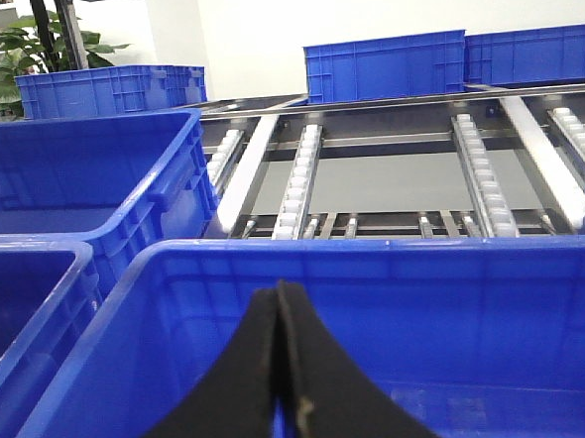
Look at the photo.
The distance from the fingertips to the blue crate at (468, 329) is 33.0 cm.
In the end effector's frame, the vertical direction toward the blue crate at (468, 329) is down.
